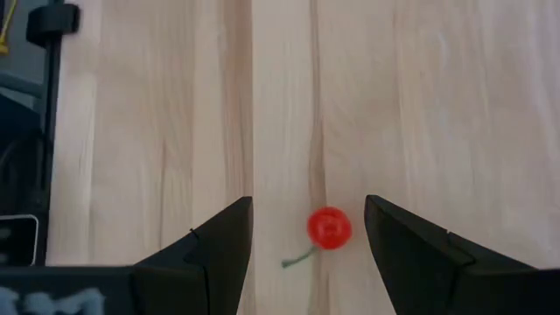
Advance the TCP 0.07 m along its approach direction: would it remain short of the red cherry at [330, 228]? No.
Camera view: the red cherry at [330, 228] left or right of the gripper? Right.
